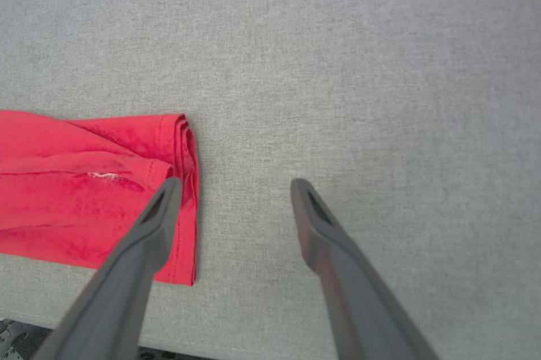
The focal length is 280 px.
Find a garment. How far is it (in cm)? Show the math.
Location: (10, 182)
Opposite edges: (28, 256), (34, 114)
Apparent size = sqrt((34 - 28)**2 + (256 - 114)**2) = 142 px
Actual size ~ 12.2 cm
Depth = focal length * actual size / apparent size = 280 * 12.2 / 142 = 24.1 cm
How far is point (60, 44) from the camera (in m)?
0.259
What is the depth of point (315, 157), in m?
0.191
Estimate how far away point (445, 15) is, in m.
0.187
